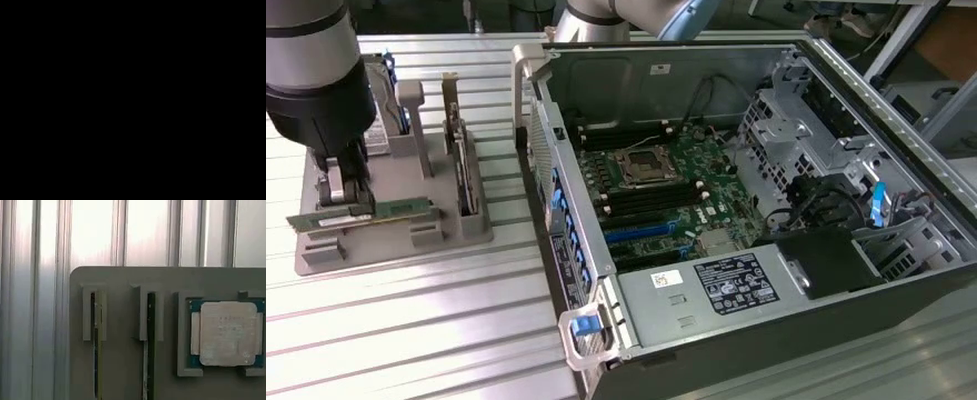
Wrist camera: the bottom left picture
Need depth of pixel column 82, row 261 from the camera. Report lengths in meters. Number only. 0.237
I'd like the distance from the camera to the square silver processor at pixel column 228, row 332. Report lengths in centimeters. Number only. 23.1
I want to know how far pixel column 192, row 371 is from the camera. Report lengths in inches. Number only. 9.0
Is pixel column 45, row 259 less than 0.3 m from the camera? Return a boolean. true
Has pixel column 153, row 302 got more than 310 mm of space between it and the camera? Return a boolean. false
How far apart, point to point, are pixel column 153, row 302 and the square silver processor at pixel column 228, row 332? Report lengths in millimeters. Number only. 57
